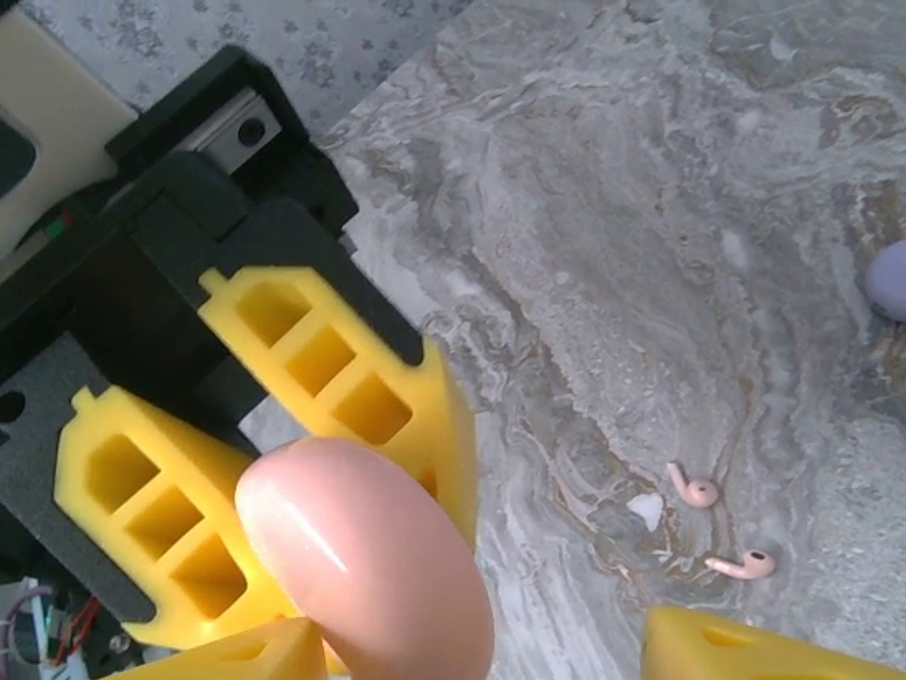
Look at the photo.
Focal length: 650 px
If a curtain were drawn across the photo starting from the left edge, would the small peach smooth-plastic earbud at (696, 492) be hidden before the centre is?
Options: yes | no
no
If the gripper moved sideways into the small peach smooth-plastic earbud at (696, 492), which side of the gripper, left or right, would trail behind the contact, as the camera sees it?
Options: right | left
left
